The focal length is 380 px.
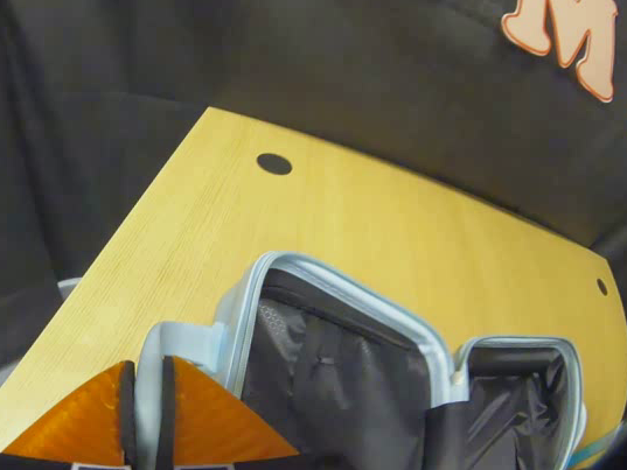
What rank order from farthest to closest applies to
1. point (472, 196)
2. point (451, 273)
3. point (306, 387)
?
point (472, 196) > point (451, 273) > point (306, 387)

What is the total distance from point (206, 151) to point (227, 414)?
0.44 meters

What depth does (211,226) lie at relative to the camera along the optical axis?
15.11 inches

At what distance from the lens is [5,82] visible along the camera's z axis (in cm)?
41.1

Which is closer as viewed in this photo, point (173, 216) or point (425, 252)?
point (173, 216)

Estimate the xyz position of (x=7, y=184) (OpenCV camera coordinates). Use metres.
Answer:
(-0.557, -0.106, 0.515)

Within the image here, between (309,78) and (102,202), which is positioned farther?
(102,202)

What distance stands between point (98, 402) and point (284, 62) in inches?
21.79

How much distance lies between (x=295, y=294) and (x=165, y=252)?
14.0cm

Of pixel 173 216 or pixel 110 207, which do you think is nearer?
pixel 173 216

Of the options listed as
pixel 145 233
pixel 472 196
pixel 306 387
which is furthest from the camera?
pixel 472 196

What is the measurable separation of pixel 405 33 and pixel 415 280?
1.248ft

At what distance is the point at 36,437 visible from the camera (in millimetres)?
66

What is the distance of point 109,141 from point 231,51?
1.051 ft

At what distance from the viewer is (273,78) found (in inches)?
21.14

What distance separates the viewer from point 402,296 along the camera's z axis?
1.376ft

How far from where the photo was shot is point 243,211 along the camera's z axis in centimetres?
41.9

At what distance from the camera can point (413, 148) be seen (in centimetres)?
62.5

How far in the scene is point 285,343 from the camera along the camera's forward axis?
28.4cm

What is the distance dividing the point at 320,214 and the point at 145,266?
0.23m

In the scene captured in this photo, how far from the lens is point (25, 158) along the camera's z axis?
21.14 inches

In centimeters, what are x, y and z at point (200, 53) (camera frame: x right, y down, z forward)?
(-15.2, -32.2, 50.0)

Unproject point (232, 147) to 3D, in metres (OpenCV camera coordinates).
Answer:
(-0.109, -0.140, 0.505)
